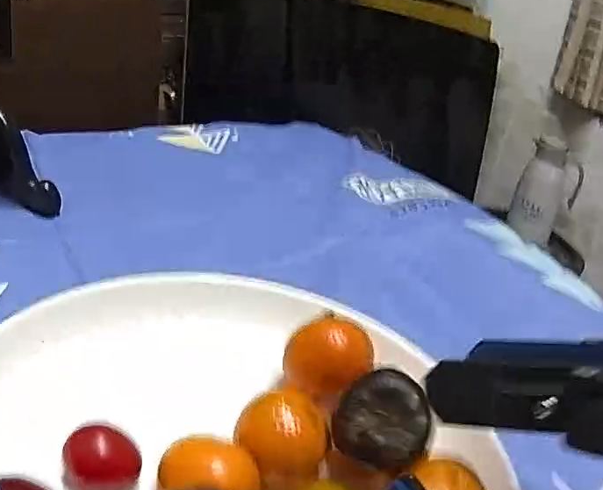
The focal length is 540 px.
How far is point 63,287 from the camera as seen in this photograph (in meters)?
0.33

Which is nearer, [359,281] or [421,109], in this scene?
[359,281]

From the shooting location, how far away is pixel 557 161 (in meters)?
1.36

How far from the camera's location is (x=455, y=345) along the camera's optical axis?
0.36 metres

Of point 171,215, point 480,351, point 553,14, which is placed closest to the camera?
point 480,351

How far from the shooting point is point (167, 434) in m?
0.23

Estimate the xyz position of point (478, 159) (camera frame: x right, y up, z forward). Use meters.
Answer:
(0.579, 0.289, 1.679)

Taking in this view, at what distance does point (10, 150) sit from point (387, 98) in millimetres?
1159

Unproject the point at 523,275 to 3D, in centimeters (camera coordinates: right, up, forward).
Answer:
(20.4, -2.0, 46.5)

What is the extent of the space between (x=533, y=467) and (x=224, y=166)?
414 millimetres

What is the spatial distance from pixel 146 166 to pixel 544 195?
121.0cm

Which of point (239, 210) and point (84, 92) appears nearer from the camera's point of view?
point (239, 210)

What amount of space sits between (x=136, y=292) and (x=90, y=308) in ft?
0.09

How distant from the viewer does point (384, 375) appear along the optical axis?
0.690 ft

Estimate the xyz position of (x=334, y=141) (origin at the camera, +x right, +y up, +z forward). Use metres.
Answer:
(0.047, 0.137, 0.711)

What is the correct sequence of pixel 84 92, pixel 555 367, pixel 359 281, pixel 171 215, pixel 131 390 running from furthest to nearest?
1. pixel 84 92
2. pixel 171 215
3. pixel 359 281
4. pixel 131 390
5. pixel 555 367

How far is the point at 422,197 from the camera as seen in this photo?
57.9 cm

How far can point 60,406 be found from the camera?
22.0 cm

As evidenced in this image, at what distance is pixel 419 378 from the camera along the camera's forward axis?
273mm

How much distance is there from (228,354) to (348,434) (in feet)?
0.34

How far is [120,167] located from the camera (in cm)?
51.9

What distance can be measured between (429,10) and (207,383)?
144.4 cm

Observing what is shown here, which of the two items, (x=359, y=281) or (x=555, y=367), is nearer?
(x=555, y=367)
